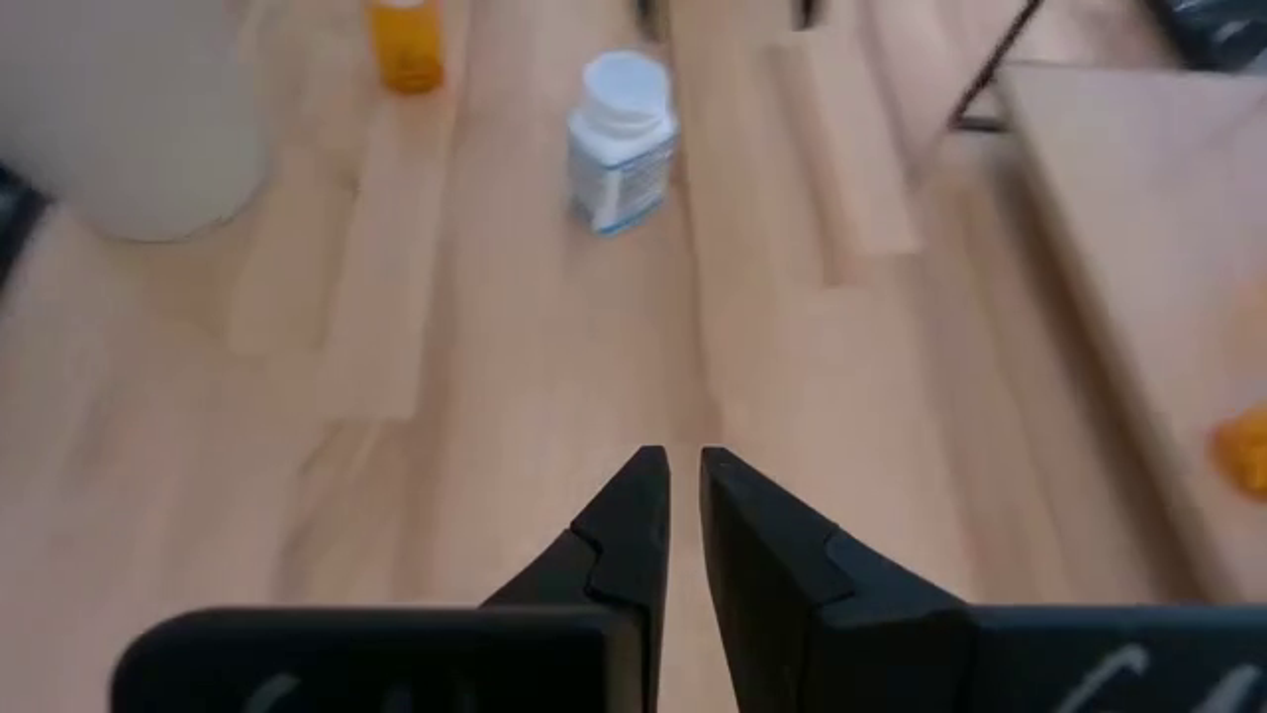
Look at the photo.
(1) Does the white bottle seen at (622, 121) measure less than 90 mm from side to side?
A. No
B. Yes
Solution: B. Yes
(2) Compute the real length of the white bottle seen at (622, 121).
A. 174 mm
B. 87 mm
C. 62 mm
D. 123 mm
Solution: B. 87 mm
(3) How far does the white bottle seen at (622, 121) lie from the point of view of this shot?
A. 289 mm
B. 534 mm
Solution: A. 289 mm
